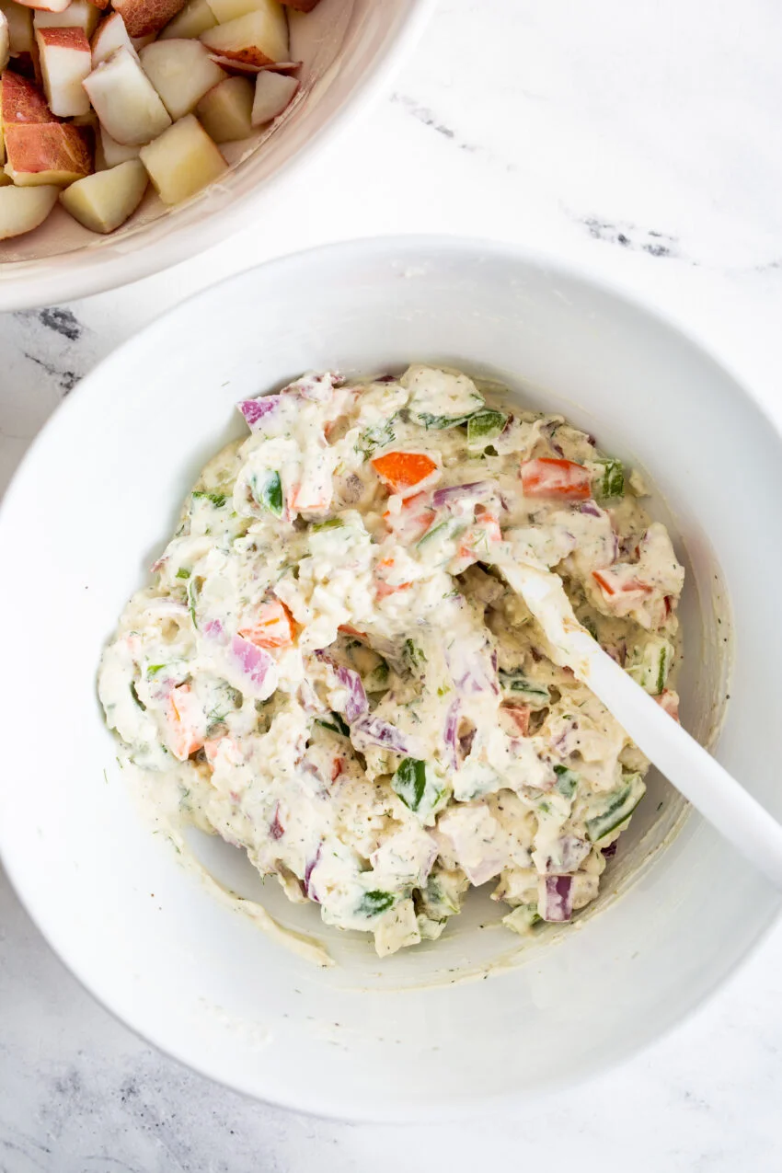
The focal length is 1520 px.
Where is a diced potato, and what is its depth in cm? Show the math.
Location: (125, 100)
Opposite edges: (105, 61), (149, 141)
Size in the image = √((149 - 105)² + (141 - 61)²) = 91 px
Real size ≈ 2.6 cm
Distance = focal length × real size / size in the image = 1520 × 2.6 / 91 = 43.4 cm
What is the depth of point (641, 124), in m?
0.512
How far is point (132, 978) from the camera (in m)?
0.451
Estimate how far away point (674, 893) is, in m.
0.458
